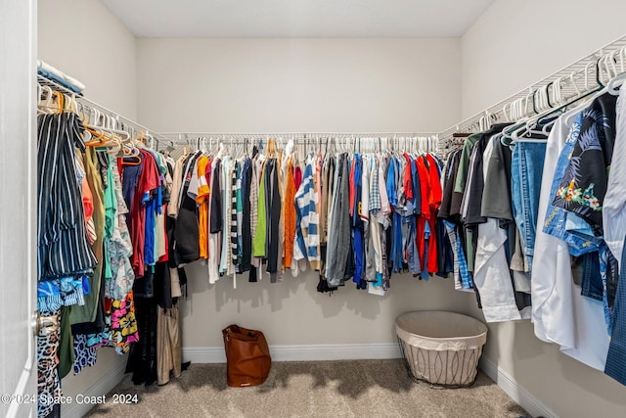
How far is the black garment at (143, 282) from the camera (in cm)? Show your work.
Edge pixels: (147, 266), (146, 298)
True size: about 19.7 cm
Size in pixels = sqrt((147 - 146)^2 + (298 - 266)^2) = 32 px
Focal length: about 280 px
Distance = focal length * true size / size in pixels = 280 * 19.7 / 32 = 172.4 cm
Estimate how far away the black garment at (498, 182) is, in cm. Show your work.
Edge pixels: (497, 135), (497, 219)
True size: about 38.8 cm
Size in pixels = 219 - 135 = 84 px
Distance = focal length * true size / size in pixels = 280 * 38.8 / 84 = 129.3 cm
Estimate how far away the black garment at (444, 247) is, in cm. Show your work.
Edge pixels: (442, 219), (444, 277)
True size: about 39.1 cm
Size in pixels = sqrt((444 - 442)^2 + (277 - 219)^2) = 58 px
Distance = focal length * true size / size in pixels = 280 * 39.1 / 58 = 188.8 cm
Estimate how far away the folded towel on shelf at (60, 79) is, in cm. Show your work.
Edge pixels: (37, 65), (83, 91)
True size: about 24.2 cm
Size in pixels = sqrt((83 - 37)^2 + (91 - 65)^2) = 53 px
Distance = focal length * true size / size in pixels = 280 * 24.2 / 53 = 127.8 cm
